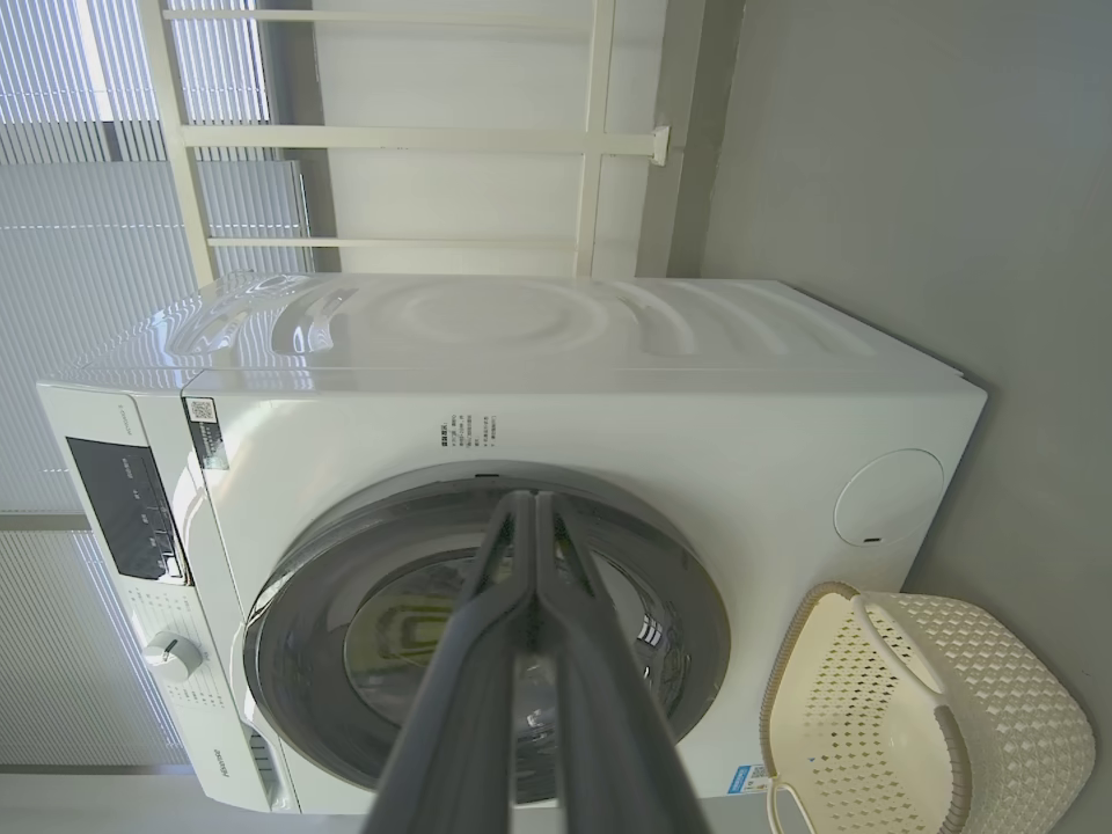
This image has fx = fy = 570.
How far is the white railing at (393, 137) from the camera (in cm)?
102.9
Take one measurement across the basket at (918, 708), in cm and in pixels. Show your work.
Physical span ≈ 27.9 cm
Edge pixels: (762, 708), (1078, 708)
Span in pixels = 1078 − 762 = 316 px
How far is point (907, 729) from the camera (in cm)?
57.9
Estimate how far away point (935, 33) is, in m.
0.52
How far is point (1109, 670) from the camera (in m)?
0.38
